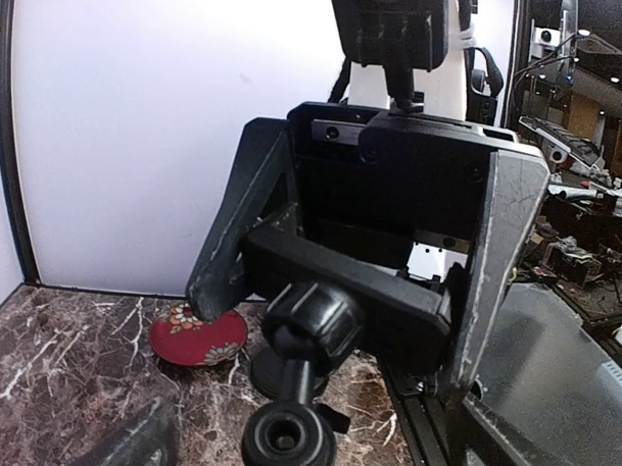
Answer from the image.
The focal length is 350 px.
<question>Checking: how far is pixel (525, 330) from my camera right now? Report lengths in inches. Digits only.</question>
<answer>23.4</answer>
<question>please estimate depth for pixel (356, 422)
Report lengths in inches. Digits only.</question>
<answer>16.0</answer>
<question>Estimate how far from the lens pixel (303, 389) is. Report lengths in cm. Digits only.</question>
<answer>8.0</answer>
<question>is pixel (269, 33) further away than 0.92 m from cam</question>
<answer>no</answer>
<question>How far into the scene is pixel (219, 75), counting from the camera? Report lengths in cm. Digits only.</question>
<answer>53.8</answer>
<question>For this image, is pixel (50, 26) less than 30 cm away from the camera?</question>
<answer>no</answer>
